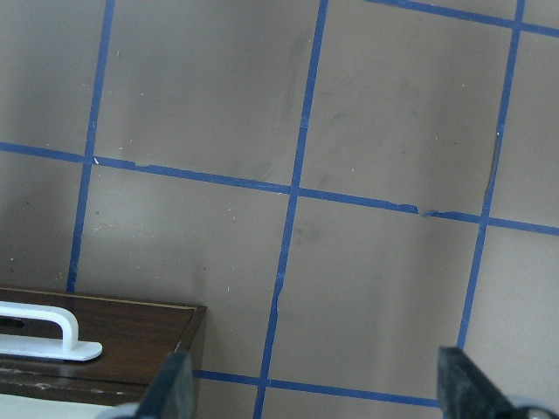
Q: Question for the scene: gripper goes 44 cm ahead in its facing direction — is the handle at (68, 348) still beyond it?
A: no
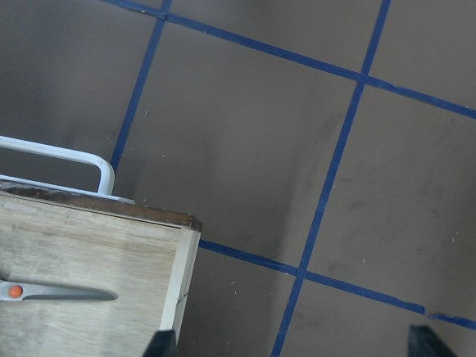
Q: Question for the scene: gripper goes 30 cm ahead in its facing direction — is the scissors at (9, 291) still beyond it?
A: no
